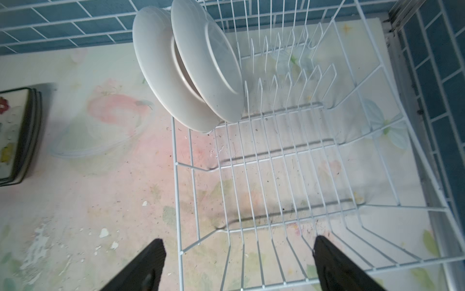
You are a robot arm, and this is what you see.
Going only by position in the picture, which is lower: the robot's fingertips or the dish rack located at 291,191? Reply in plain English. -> In the picture, the robot's fingertips appear lower than the dish rack located at 291,191.
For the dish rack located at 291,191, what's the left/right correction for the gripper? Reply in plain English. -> Something like 10.9 cm right.
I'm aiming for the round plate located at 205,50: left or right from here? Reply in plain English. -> Left!
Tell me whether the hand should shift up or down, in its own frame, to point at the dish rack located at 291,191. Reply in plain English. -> Move down.
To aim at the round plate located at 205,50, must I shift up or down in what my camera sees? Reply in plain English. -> Move the hand up.
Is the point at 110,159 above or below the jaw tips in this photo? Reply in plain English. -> In the photo, the point at 110,159 is above the jaw tips.
